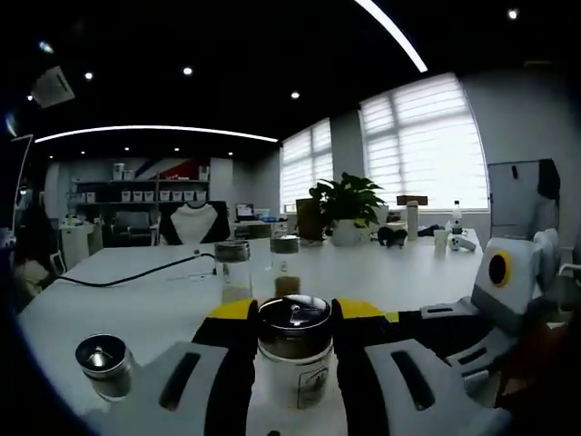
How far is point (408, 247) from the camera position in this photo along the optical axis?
0.760 meters

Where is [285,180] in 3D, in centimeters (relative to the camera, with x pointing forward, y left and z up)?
(432.1, 25.1, 82.1)

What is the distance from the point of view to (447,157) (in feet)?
5.378

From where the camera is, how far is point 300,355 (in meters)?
0.081

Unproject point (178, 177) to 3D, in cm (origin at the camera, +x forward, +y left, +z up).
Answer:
(420.6, 306.9, 100.1)

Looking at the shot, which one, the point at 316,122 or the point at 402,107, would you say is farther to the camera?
the point at 316,122

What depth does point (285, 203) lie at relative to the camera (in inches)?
170.71

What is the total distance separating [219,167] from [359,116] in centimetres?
390.9

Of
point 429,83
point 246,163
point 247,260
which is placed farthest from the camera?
point 246,163

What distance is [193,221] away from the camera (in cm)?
106.2

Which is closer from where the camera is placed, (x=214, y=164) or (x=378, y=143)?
(x=378, y=143)

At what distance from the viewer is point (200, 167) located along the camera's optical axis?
14.581 feet

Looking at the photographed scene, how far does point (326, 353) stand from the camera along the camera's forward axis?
0.289ft

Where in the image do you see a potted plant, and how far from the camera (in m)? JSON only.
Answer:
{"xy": [348, 207], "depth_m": 0.913}

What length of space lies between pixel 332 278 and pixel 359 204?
1.747ft

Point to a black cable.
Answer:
(127, 277)

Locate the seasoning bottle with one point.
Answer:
(294, 381)

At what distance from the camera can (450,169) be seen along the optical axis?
1.624m

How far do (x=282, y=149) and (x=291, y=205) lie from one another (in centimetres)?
143.4

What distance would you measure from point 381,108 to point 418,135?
73.2 cm
